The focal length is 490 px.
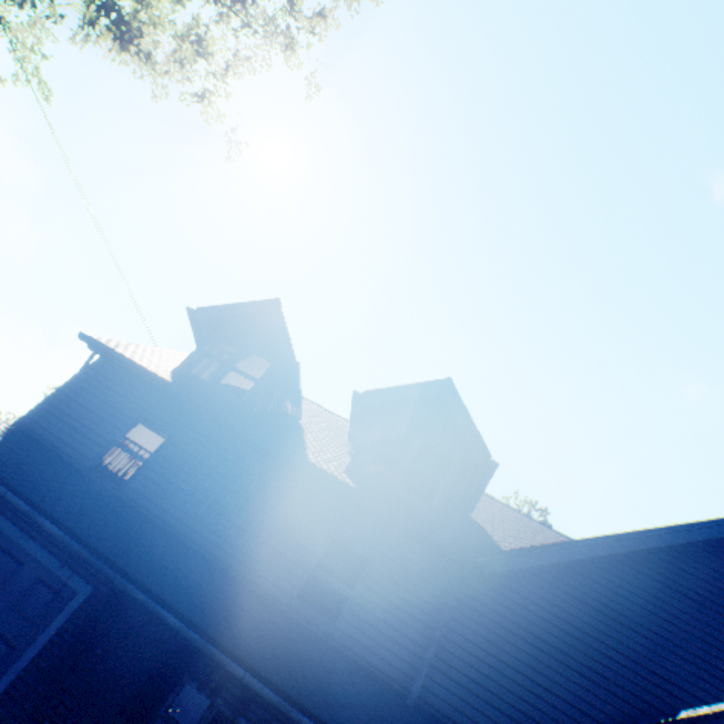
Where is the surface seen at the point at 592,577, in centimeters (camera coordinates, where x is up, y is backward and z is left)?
(-405, -946, -432)

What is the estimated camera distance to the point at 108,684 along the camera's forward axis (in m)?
7.83

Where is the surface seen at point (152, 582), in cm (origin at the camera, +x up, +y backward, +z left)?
(-346, -777, 330)

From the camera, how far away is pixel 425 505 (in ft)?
33.9

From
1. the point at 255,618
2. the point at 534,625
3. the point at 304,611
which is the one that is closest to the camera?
the point at 255,618

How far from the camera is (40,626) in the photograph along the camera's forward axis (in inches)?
327

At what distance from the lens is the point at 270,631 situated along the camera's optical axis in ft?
26.2

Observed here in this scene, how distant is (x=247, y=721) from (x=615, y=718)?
5.80 m

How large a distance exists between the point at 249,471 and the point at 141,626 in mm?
3211

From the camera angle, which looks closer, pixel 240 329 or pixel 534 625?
pixel 534 625

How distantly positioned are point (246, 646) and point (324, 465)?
3.78 metres

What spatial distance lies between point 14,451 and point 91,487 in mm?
1640

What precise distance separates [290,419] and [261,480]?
322cm

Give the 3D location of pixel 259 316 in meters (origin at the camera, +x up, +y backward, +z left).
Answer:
(1.23, -13.32, 2.81)

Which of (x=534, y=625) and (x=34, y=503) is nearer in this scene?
(x=34, y=503)

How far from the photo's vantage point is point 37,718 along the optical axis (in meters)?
7.50

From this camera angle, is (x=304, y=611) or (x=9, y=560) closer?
(x=9, y=560)

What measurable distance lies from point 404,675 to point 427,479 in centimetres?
600

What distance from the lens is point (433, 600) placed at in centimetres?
898

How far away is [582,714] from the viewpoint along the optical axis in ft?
26.5

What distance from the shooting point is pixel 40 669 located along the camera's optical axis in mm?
7888

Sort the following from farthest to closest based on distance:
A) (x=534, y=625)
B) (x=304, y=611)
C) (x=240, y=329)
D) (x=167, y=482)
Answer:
1. (x=304, y=611)
2. (x=240, y=329)
3. (x=167, y=482)
4. (x=534, y=625)

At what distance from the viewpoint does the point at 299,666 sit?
7517 millimetres
